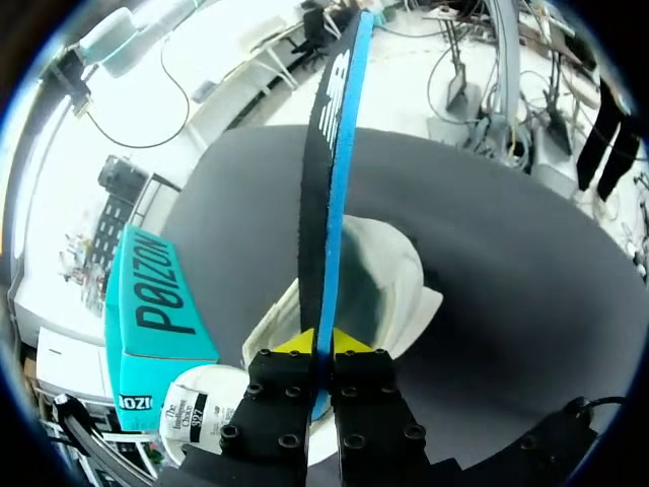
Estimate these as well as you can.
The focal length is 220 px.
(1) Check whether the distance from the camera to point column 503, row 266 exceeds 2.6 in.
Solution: yes
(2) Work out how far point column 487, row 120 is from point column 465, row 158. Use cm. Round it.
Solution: 80 cm
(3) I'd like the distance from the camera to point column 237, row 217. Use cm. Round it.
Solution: 36 cm
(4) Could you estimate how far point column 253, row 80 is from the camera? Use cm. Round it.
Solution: 227 cm
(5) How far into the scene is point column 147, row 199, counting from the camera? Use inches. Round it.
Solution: 79 in
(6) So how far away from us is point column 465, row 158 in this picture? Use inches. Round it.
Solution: 8 in
